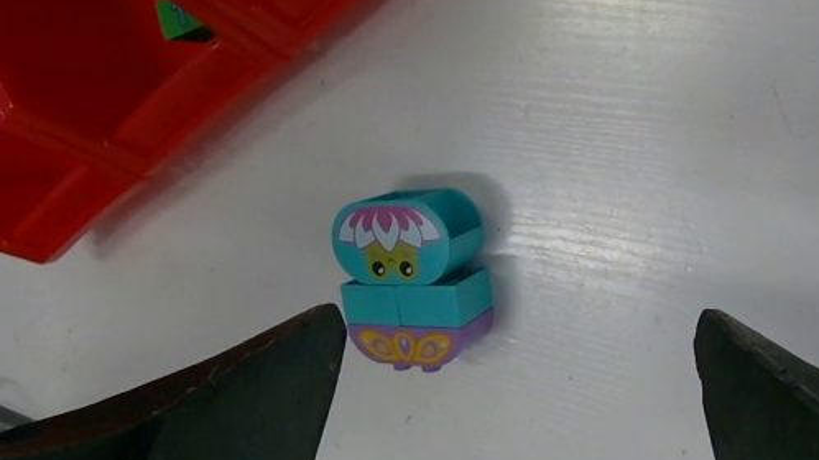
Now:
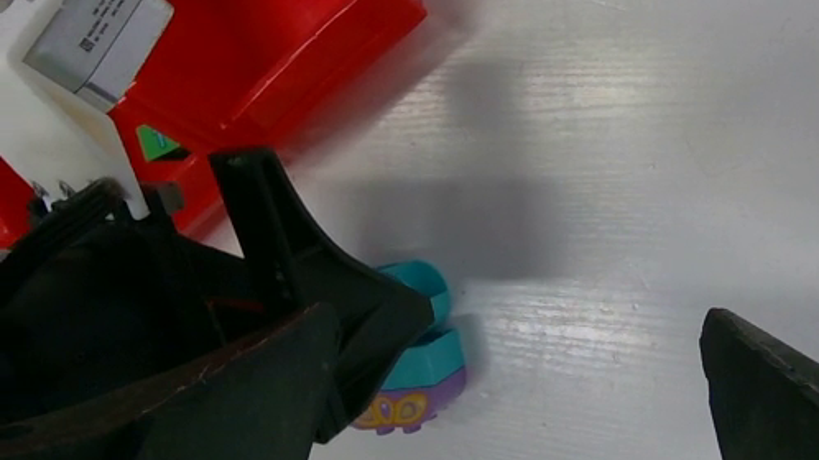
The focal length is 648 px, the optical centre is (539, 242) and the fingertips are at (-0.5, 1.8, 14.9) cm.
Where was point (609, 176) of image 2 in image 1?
[679, 122]
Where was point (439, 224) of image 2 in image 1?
[483, 150]
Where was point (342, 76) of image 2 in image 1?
out of view
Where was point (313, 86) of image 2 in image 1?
out of view
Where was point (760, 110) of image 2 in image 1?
out of view
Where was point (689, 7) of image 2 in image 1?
out of view
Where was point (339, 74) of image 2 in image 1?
out of view
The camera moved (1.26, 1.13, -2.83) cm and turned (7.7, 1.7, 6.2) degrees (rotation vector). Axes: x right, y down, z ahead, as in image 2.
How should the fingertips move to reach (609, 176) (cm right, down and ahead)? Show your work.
Same point in image 1: (679, 122)
Lens distortion: small
Without the rotation = (679, 122) rotated by (-7.7, -1.7, -6.2) degrees = (648, 198)
Parallax in x = 648 - 609 = 39 px
Pixels from centre = 648 - 539 = 109 px
Depth = (focal length × move right - pixels from centre × move ahead) / parallax = (648 × 1.26 - 109 × (-2.83)) / 39 = (816.48 - (-308.47)) / 39 = 1124.95 / 39 = 28.8 cm
Right of the camera = (x - centre x) × depth / focal length = (609 - 539) × 28.8 / 648 = 3.1 cm
Down from the camera = (y - centre y) × depth / focal length = (176 - 242) × 28.8 / 648 = -2.9 cm
Offset = (right, down, depth) - fingertips = (3.1, -2.9, 28.8) - (-0.5, 1.8, 14.9) = (3.6, -4.7, 13.9) cm
Between the fingers? no
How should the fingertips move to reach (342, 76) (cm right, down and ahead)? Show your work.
Same point in image 1: out of view, so can't triangulate
Depth by eye ≈ 30.1 cm
Right of the camera = (x - centre x) × depth / focal length = (342 - 539) × 30.1 / 648 = -9.2 cm
Down from the camera = (y - centre y) × depth / focal length = (76 - 242) × 30.1 / 648 = -7.7 cm
Offset = (right, down, depth) - fingertips = (-9.2, -7.7, 30.1) - (-0.5, 1.8, 14.9) = (-8.7, -9.5, 15.2) cm
Between the fingers? no
